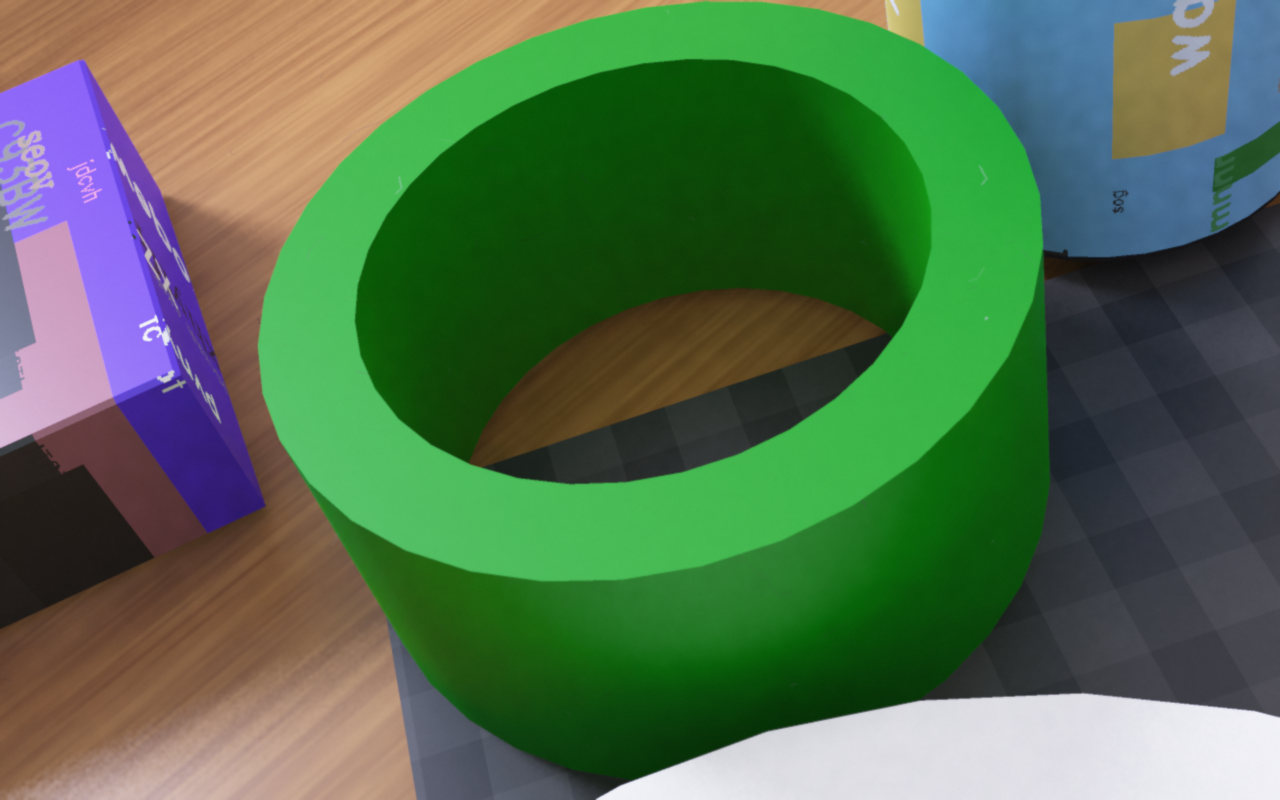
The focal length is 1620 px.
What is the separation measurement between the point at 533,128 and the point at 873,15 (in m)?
0.099

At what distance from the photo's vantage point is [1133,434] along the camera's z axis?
23.3 centimetres

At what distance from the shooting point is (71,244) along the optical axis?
0.260m

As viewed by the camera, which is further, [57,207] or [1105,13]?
[57,207]

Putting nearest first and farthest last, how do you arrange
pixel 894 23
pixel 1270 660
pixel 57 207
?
pixel 1270 660 → pixel 894 23 → pixel 57 207

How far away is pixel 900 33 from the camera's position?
0.245 metres

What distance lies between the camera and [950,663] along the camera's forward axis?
0.213 metres

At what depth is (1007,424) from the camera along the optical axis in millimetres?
193

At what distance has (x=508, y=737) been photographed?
0.719 ft

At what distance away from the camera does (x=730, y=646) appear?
18.8 cm

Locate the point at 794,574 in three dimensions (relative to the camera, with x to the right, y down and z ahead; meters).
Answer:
(0.017, 0.020, 0.181)

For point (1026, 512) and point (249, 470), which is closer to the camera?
point (1026, 512)

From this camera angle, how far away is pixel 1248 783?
0.175m

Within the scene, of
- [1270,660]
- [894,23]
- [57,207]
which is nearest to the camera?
[1270,660]

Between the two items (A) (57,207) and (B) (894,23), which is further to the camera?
(A) (57,207)

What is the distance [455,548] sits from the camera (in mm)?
184

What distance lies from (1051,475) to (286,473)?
0.399 feet

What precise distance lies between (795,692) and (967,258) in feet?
0.187

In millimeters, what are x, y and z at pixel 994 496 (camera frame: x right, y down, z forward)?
(44, 12, 199)

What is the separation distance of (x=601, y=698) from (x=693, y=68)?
0.092 meters

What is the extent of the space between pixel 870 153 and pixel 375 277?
7.1 cm

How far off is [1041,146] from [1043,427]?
4.6 centimetres

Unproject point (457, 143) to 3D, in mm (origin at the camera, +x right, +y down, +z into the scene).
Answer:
(-26, -37, 232)
